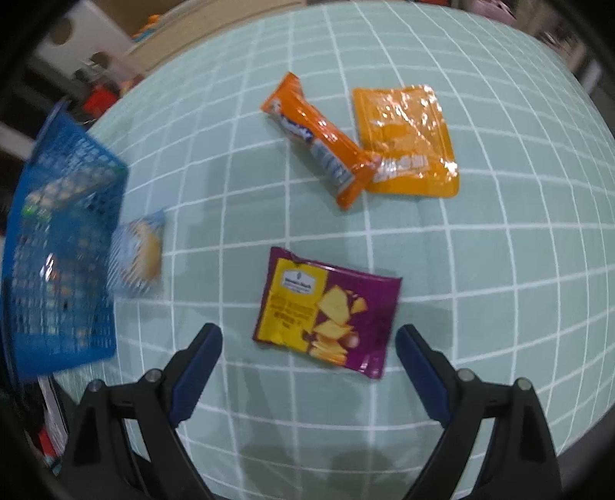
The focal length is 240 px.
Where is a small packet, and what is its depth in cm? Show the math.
Location: (331, 313)
Endpoints: (262, 296), (390, 329)
Size in the image = sqrt((390 - 262)**2 + (329 - 296)**2) = 132 px
True size ~ 7.0 cm
Depth = focal length * true size / size in the image = 240 * 7.0 / 132 = 12.7 cm
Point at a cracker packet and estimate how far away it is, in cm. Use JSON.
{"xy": [400, 124], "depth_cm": 12.2}
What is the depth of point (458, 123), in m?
0.119
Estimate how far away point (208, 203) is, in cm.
15.2
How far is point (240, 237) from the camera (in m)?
0.142
